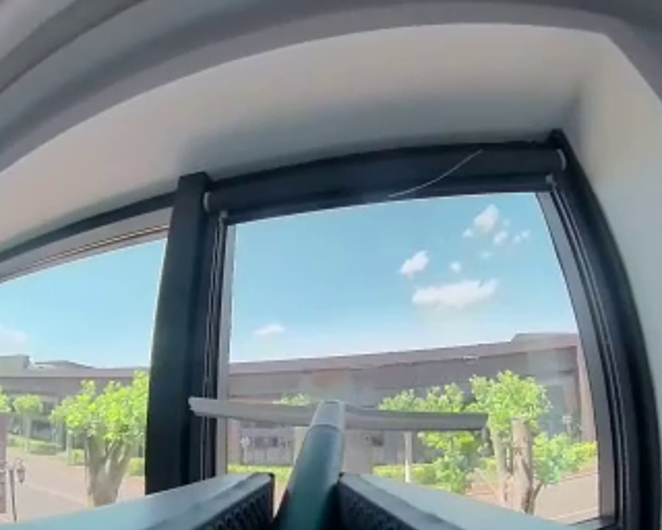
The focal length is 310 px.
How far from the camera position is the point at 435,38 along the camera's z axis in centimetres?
50.9

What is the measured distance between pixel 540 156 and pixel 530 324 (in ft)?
1.25

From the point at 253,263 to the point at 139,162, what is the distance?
39.0cm

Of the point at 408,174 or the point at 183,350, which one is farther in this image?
the point at 408,174

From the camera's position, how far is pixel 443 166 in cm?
67.6

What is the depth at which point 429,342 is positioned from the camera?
65.3 cm

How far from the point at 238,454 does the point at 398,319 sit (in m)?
0.46

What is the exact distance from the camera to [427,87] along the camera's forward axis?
0.61 meters

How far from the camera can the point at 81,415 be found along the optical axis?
25.88 inches

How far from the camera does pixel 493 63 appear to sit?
0.55 metres

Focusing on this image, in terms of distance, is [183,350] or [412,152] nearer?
[183,350]

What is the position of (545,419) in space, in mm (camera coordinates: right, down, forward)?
(470, 312, 556)

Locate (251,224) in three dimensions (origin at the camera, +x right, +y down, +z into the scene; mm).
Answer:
(-210, -110, 824)

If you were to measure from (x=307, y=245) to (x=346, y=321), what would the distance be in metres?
0.22

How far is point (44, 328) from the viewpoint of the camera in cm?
80.0

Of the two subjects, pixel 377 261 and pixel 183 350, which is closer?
pixel 183 350

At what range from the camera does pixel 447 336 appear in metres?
0.65

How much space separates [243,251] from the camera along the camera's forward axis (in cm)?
79.5

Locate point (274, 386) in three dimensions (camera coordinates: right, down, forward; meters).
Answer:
(-0.125, 0.265, 0.648)

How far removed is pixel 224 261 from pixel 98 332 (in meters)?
0.46

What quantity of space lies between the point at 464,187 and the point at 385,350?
1.309 feet
